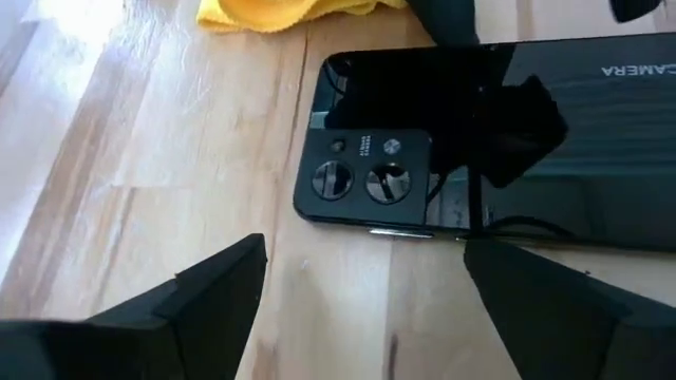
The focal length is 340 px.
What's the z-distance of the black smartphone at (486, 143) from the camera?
116 mm
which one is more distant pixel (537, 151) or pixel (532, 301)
pixel (537, 151)
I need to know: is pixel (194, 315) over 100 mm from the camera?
no
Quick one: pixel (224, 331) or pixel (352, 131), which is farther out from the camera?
pixel (352, 131)
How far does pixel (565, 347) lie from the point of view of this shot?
68 mm
